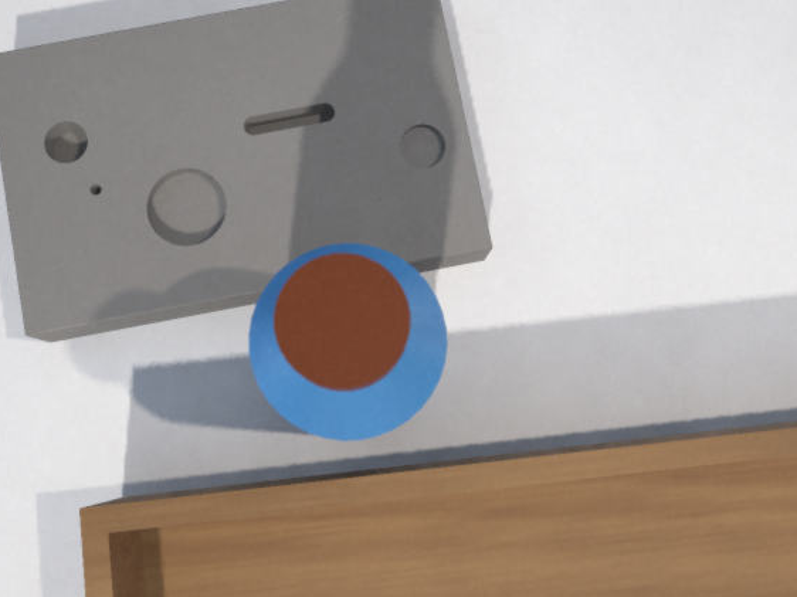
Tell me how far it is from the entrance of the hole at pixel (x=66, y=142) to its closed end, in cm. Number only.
1.0
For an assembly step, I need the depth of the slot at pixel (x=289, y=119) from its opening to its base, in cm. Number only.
1.0
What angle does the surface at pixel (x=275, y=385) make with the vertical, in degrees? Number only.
26
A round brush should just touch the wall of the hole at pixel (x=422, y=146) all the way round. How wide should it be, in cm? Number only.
1.7
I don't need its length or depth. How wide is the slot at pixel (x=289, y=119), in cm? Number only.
0.7
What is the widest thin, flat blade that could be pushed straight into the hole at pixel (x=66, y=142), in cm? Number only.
1.6
